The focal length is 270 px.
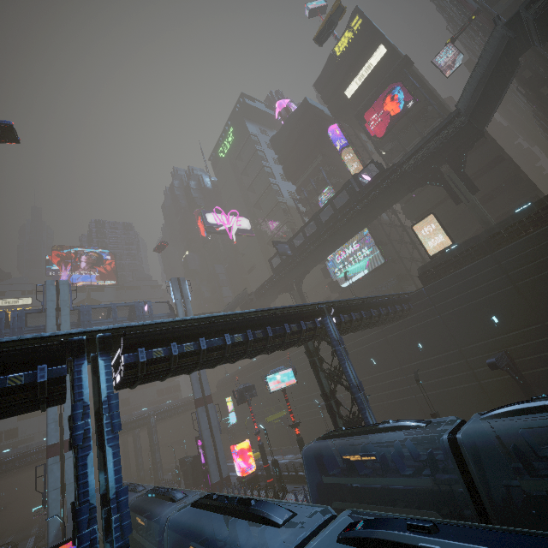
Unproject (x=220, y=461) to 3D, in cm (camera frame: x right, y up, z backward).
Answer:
(-621, -2172, -3181)

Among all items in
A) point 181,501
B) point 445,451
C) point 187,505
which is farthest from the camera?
point 181,501

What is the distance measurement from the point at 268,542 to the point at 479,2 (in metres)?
49.0

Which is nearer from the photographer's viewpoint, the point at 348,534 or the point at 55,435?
the point at 348,534

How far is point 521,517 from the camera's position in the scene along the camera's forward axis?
879cm

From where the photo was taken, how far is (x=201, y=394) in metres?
34.3

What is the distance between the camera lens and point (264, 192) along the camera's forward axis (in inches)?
2781

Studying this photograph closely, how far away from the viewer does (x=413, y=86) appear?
3569cm

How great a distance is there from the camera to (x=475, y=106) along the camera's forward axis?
78.4 feet

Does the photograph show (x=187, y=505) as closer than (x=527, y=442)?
No

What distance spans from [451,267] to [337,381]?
51.6 ft

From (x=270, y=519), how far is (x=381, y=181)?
3035cm

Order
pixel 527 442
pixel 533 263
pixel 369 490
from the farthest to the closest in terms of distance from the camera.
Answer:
pixel 533 263
pixel 369 490
pixel 527 442

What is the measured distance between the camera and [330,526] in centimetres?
617

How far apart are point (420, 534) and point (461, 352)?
24.4m

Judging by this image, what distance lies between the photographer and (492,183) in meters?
30.5

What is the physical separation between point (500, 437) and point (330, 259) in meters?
32.5

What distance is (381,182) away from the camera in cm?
2984

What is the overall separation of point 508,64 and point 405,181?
11666 millimetres

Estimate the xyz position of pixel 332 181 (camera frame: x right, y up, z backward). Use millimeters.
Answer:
(10569, 16741, -49375)

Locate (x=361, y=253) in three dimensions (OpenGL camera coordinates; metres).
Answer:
(13.80, 3.30, -43.09)

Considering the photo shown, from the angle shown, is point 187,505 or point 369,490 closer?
point 187,505

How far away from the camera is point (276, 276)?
44250 millimetres
